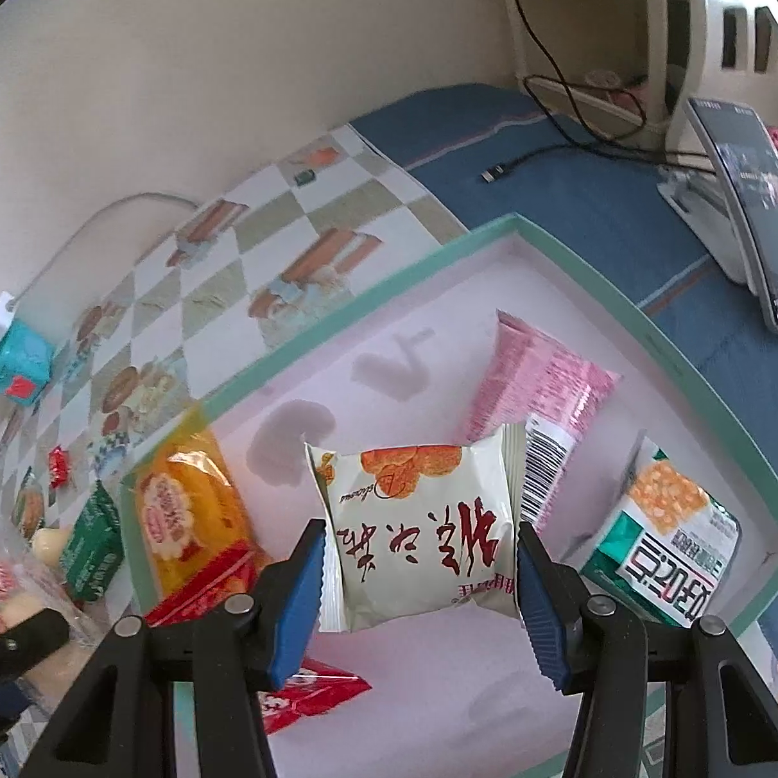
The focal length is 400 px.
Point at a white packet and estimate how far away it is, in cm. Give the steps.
Pixel: (418, 530)
Endpoints: (334, 538), (513, 522)
Apparent size = √((513 - 334)² + (538 - 522)²) = 180 px
Physical size ≈ 5.3 cm
Distance = focal length × physical size / apparent size = 400 × 5.3 / 180 = 11.8 cm
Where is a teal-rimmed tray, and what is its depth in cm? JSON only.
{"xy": [382, 292], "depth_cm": 20.2}
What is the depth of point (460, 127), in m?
0.302
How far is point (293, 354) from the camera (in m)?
0.203
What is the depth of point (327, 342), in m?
0.209
